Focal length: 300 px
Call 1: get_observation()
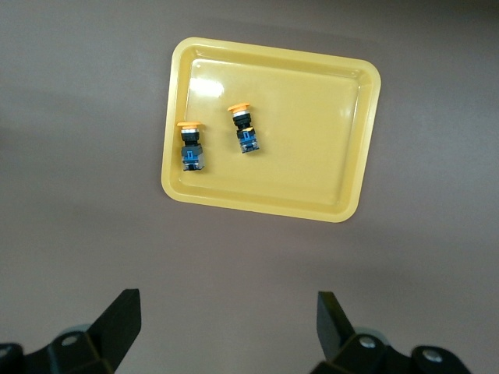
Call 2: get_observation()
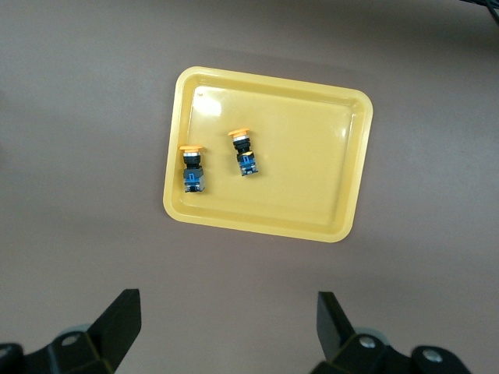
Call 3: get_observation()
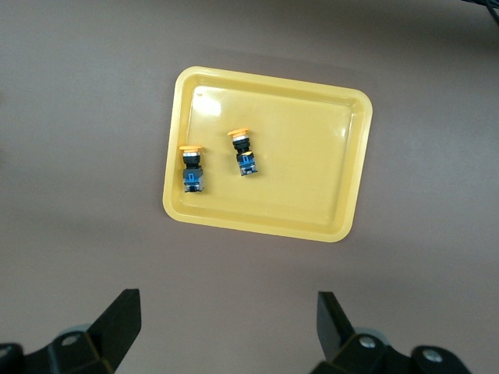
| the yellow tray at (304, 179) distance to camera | 0.55 metres |
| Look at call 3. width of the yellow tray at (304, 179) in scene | 0.34 metres |
